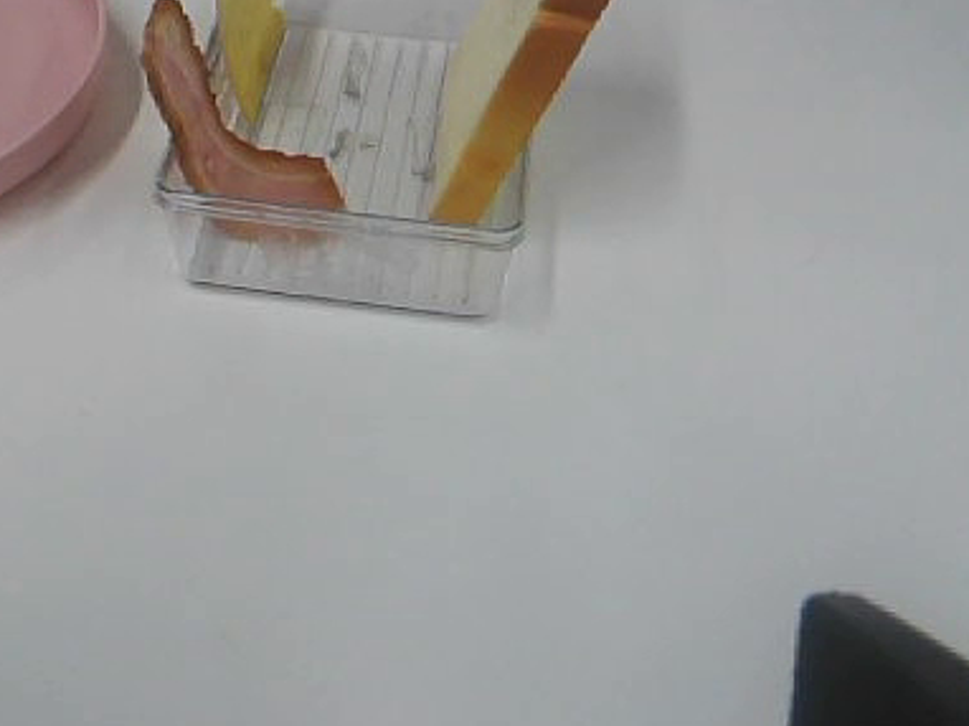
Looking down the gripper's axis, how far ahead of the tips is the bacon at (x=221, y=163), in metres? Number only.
0.362
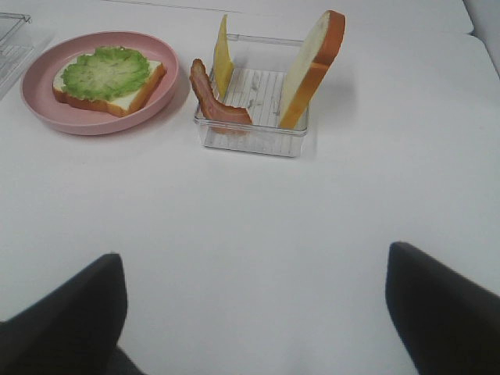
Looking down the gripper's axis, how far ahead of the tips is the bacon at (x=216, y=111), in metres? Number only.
0.362
